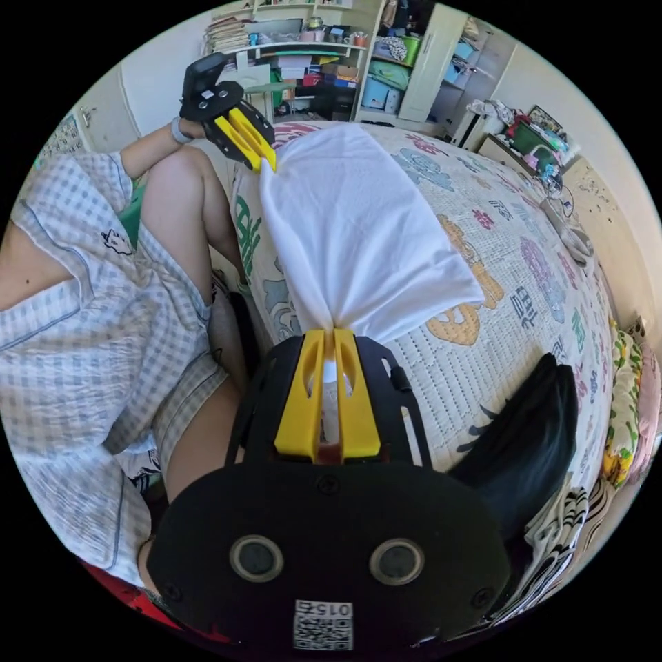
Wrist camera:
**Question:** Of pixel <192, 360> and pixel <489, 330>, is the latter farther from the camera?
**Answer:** No.

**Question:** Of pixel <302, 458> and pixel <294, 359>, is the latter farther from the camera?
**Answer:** Yes.

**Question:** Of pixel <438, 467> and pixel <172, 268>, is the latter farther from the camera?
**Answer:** Yes.

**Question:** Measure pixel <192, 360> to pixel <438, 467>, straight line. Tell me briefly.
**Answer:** approx 40.9 cm

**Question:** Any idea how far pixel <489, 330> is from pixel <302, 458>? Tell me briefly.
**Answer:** Roughly 25.1 cm in a straight line.

